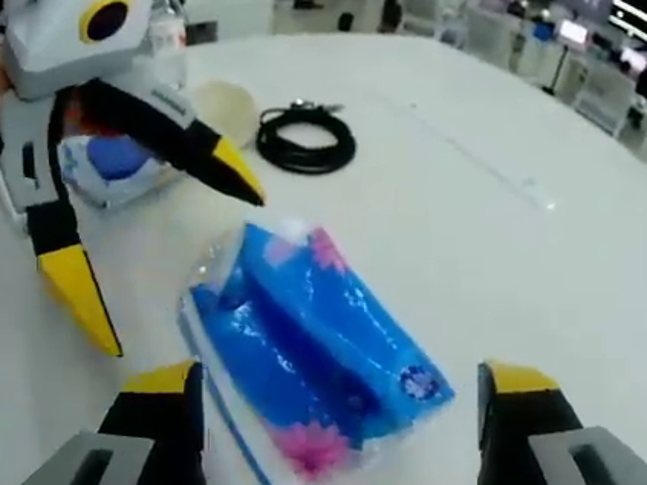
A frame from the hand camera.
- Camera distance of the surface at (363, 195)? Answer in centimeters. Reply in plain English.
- From the lens, the surface at (363, 195) is about 27.3 centimeters away.
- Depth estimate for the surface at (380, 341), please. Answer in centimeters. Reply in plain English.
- The camera sees the surface at (380, 341) at a depth of 16.6 centimeters.
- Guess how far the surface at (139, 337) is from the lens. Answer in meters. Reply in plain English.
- From the viewpoint of this photo, the surface at (139, 337) is 0.165 meters away.
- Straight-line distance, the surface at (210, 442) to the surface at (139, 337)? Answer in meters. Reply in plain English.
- A straight line from the surface at (210, 442) to the surface at (139, 337) would be 0.075 meters long.
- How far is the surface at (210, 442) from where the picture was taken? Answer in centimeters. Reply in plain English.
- The depth of the surface at (210, 442) is 13.1 centimeters.
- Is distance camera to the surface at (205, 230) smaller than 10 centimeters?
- no
